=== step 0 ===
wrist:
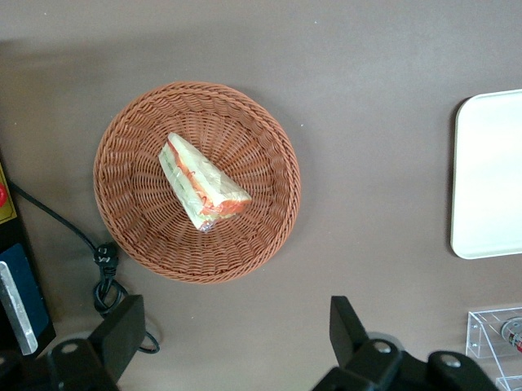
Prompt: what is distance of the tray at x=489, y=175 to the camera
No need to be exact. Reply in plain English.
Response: From where the picture was taken, the tray at x=489, y=175 is about 19 inches away.

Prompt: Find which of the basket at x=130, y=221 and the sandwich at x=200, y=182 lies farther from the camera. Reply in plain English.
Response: Looking at the basket at x=130, y=221 and the sandwich at x=200, y=182, the one further back is the basket.

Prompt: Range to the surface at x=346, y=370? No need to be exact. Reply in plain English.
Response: The depth of the surface at x=346, y=370 is 3 inches.

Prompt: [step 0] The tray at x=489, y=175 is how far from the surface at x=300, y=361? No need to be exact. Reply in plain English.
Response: From the surface at x=300, y=361 to the tray at x=489, y=175 it is 18 inches.

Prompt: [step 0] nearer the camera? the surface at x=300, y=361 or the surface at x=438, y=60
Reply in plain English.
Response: Looking at the surface at x=300, y=361 and the surface at x=438, y=60, the camera sits closer to the surface at x=438, y=60.

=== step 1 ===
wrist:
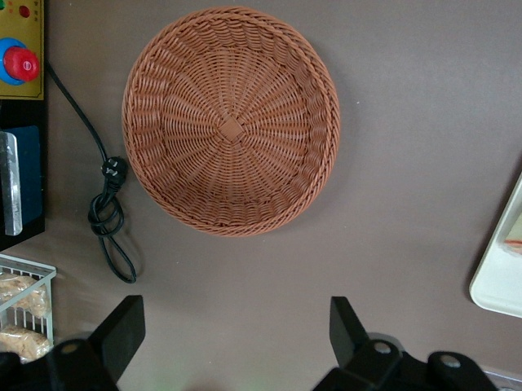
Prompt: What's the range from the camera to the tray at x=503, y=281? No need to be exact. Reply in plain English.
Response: The distance between the lens and the tray at x=503, y=281 is 18 inches.

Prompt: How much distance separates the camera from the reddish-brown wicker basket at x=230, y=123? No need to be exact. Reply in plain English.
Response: From the lens, the reddish-brown wicker basket at x=230, y=123 is about 18 inches away.

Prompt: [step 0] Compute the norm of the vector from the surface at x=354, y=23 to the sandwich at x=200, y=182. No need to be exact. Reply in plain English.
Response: Measured point to point, the surface at x=354, y=23 and the sandwich at x=200, y=182 are 12 inches apart.

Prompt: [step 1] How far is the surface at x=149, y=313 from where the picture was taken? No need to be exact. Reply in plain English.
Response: The range from the camera to the surface at x=149, y=313 is 23 inches.

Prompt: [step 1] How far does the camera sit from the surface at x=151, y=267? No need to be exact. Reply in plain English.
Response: The surface at x=151, y=267 is at a depth of 22 inches.

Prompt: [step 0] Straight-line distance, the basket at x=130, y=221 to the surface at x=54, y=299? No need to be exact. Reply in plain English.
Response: The 3D distance between the basket at x=130, y=221 and the surface at x=54, y=299 comes to 9 inches.

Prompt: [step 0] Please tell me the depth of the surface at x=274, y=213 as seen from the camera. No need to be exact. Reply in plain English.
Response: The range from the camera to the surface at x=274, y=213 is 19 inches.

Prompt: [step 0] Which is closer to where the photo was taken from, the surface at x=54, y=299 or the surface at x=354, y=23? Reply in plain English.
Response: Between the surface at x=54, y=299 and the surface at x=354, y=23, the one that comes first in depth is the surface at x=354, y=23.

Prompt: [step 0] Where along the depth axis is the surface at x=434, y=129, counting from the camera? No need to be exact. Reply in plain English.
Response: The range from the camera to the surface at x=434, y=129 is 19 inches.

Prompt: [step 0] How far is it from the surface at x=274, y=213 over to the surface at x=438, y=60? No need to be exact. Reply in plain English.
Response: A straight line from the surface at x=274, y=213 to the surface at x=438, y=60 would be 13 inches long.

